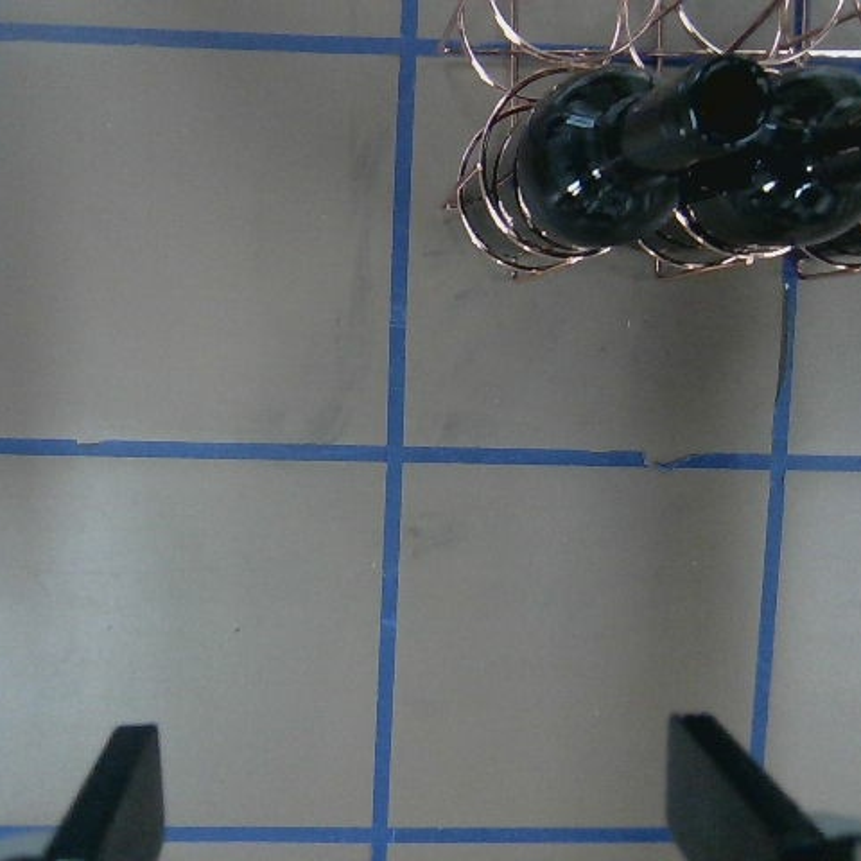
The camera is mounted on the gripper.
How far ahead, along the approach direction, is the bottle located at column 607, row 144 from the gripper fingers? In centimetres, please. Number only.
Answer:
16.5
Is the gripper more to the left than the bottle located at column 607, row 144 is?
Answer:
Yes
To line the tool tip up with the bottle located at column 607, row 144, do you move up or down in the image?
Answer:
up
